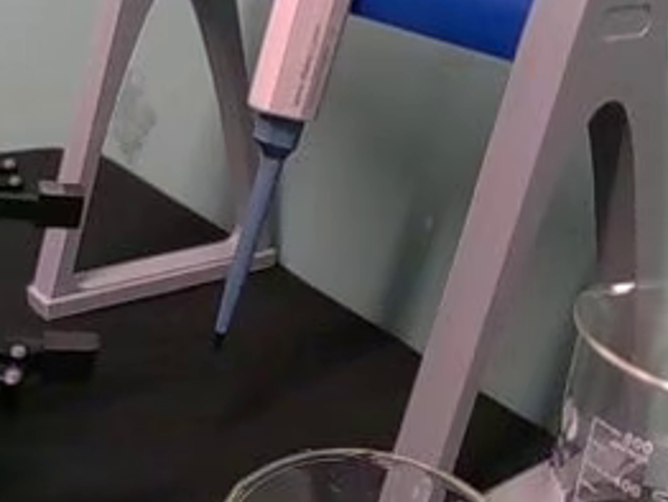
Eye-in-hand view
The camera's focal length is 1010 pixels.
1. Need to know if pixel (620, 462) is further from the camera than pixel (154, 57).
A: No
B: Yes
A
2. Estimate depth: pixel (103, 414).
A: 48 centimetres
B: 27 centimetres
A
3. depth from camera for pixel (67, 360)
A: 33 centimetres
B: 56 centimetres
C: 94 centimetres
A
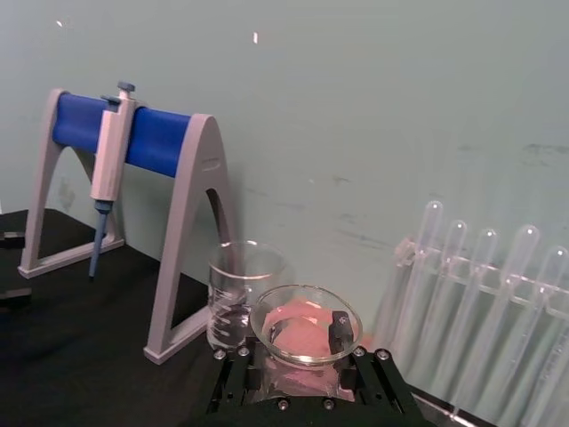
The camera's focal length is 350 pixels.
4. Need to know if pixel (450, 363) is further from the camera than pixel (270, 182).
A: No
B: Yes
A
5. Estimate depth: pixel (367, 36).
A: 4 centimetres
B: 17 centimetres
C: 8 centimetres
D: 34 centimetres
D
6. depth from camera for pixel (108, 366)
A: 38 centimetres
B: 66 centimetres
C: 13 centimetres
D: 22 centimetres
A
